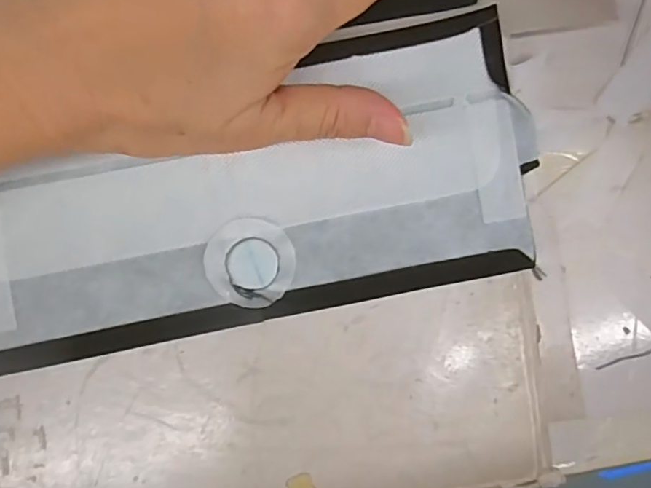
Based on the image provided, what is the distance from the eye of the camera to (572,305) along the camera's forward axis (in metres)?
0.254

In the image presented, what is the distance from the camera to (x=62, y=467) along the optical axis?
0.722 ft

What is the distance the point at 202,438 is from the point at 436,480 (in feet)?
0.332

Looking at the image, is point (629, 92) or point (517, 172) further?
point (629, 92)

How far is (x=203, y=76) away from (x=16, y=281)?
0.119 meters

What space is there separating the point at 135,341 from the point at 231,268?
5.2 cm

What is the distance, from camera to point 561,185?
10.11 inches

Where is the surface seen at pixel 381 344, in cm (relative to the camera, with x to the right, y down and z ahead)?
(2.4, 4.3, 22.6)

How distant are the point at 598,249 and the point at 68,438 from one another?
9.97 inches

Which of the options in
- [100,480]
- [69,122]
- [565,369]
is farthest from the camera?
[565,369]

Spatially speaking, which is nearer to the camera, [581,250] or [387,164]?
[387,164]

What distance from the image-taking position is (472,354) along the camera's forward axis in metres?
0.226

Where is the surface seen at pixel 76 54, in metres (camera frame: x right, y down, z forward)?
(-0.075, -0.056, 0.168)

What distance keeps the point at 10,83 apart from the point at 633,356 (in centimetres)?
27.6

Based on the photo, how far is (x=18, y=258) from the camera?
0.223 metres

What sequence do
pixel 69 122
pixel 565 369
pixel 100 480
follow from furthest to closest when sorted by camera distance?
pixel 565 369, pixel 100 480, pixel 69 122

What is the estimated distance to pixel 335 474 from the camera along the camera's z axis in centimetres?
22.1

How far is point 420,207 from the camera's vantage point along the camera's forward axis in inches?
8.99

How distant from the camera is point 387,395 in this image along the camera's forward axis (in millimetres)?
225

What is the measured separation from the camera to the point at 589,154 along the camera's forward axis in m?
0.256

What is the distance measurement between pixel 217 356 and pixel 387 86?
0.134 metres

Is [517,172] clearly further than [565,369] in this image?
No

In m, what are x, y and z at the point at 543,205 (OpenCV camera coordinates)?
(0.105, -0.019, 0.257)
